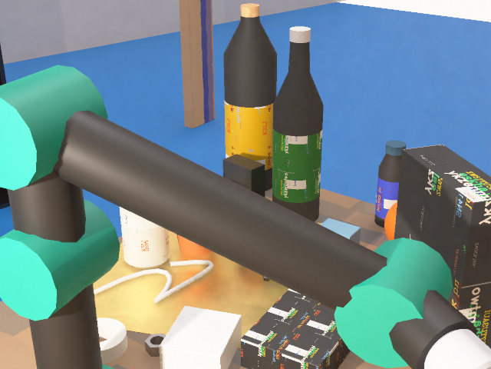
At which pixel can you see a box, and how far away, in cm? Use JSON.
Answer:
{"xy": [201, 340], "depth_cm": 80.5}

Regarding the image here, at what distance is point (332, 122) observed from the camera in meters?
3.278

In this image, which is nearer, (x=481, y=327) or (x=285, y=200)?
(x=481, y=327)

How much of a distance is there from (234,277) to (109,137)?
1.455 ft

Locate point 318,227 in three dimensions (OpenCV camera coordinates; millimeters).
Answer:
(64, 37, 623)

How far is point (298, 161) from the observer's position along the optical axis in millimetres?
1077

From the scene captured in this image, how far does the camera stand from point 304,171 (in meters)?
1.086

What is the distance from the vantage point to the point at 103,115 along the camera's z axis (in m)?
0.621

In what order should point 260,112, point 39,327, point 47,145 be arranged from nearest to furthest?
point 47,145 < point 39,327 < point 260,112

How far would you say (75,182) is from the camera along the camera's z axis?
60.0 cm

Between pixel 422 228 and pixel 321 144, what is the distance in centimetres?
28.9

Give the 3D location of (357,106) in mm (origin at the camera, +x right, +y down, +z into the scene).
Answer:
(547, -379, 3480)

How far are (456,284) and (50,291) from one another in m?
0.434

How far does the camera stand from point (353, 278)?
1.992 feet

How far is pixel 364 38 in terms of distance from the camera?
4.730 meters

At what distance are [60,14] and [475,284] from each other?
398.8 cm

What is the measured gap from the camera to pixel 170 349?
0.793 metres

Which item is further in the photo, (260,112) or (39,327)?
(260,112)
